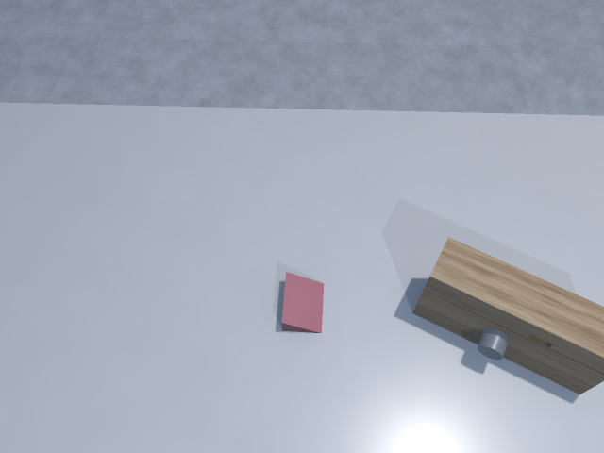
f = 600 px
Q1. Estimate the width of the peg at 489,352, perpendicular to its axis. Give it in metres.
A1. 0.025

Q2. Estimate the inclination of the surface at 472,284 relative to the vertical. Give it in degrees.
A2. 90

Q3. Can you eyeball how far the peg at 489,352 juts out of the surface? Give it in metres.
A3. 0.021

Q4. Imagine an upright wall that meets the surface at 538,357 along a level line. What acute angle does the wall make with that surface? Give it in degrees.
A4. 0

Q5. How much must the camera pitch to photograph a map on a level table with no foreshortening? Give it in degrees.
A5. 29

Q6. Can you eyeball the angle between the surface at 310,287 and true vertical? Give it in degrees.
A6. 58

